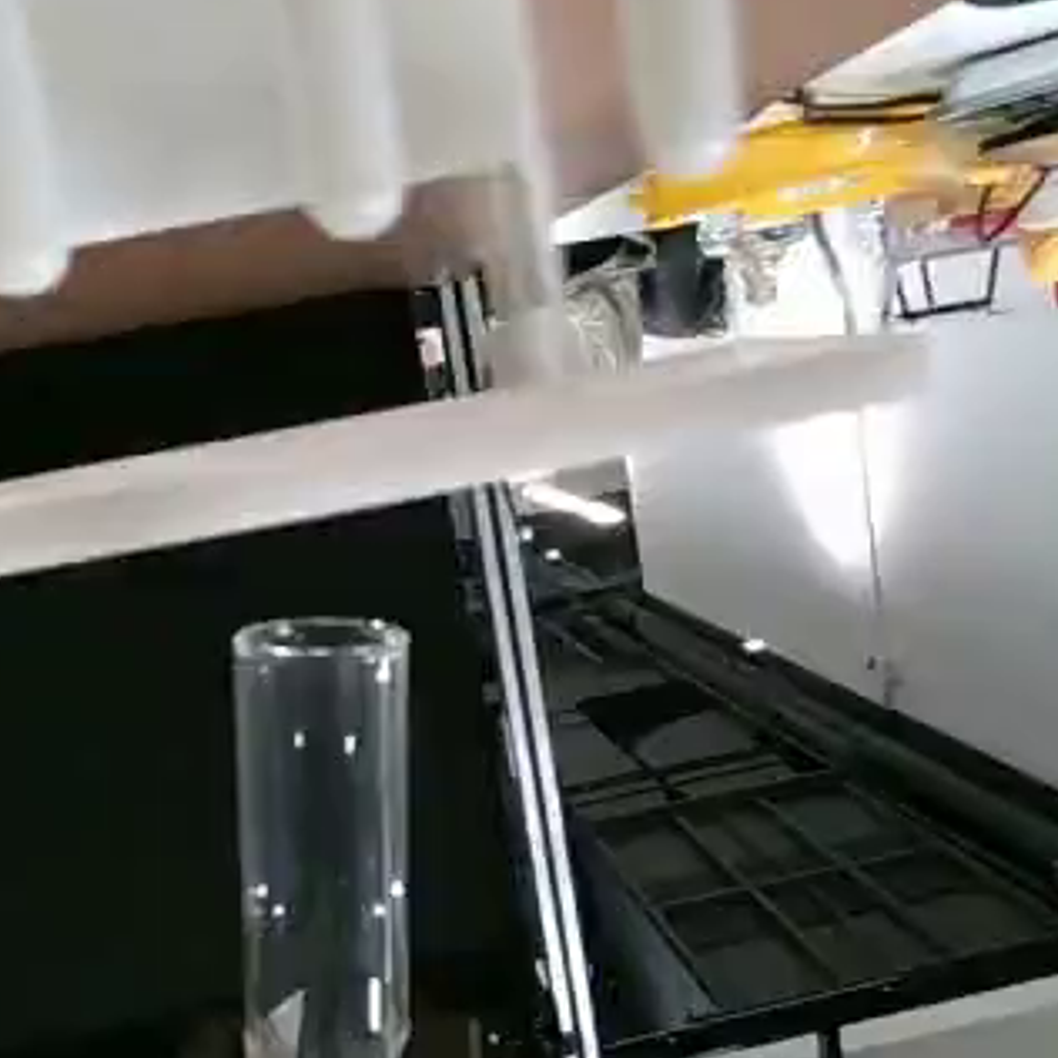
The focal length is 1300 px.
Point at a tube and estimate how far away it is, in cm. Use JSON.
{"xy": [323, 684], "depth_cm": 13.6}
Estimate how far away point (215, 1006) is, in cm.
142.6
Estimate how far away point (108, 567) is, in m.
1.342
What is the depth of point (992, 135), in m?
0.641
